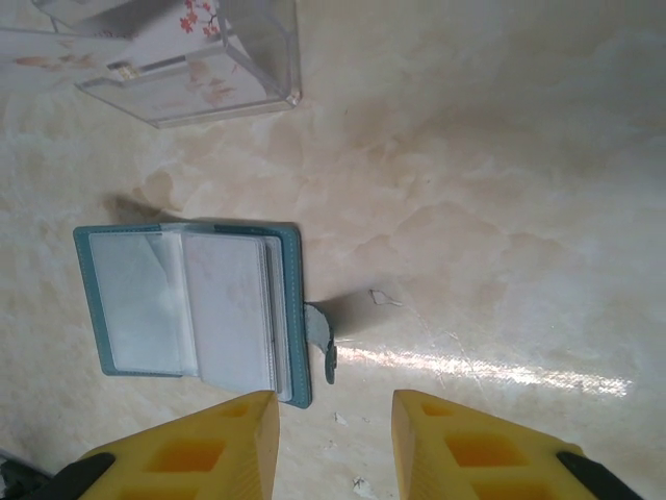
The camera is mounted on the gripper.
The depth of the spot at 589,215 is 14.8 cm.
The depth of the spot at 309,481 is 24.9 cm.
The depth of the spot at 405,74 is 16.8 cm.
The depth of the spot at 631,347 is 15.1 cm.
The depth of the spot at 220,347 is 24.3 cm.
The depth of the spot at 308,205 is 20.5 cm.
